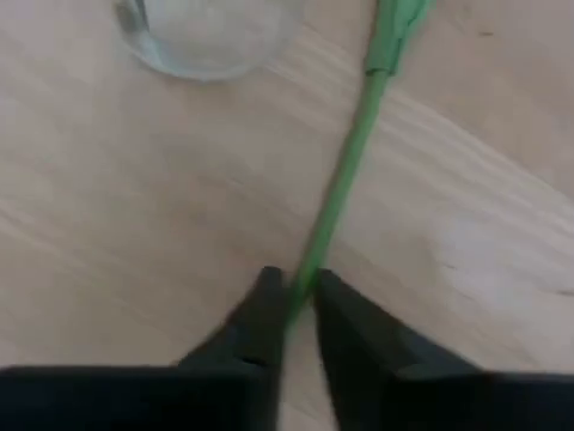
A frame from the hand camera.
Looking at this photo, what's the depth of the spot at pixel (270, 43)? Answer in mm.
88 millimetres from the camera.
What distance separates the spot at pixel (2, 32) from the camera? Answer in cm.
Around 7.8 centimetres.
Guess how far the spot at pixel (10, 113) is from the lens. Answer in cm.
7.9 centimetres, roughly.
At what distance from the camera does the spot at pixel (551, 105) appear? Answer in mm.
Estimated at 102 millimetres.
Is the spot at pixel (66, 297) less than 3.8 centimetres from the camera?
no
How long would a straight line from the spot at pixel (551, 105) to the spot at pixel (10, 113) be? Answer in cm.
Around 12.9 centimetres.
